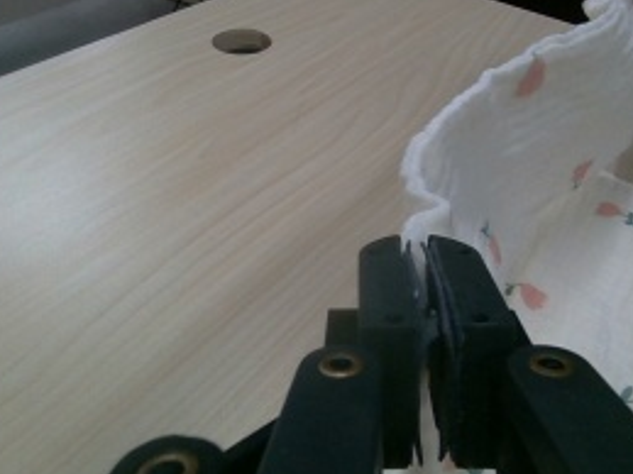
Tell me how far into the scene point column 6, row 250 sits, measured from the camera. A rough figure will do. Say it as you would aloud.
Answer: twenty-eight centimetres
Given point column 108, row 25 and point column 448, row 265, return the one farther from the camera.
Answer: point column 108, row 25
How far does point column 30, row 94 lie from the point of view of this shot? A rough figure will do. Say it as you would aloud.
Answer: thirty-eight centimetres
